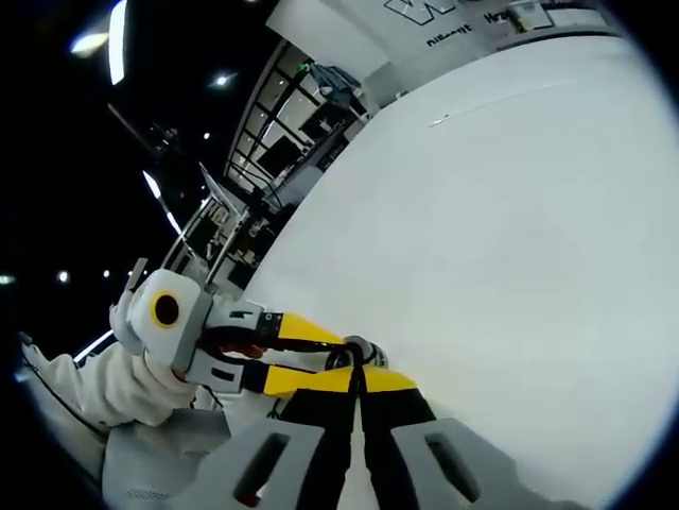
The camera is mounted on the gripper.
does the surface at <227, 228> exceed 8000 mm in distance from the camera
no

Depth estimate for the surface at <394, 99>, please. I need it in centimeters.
178.3 cm

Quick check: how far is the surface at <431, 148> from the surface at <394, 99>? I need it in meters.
2.110 m

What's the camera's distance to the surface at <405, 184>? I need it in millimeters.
264 mm

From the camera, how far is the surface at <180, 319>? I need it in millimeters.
123 mm

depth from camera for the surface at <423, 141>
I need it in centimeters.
30.7 cm

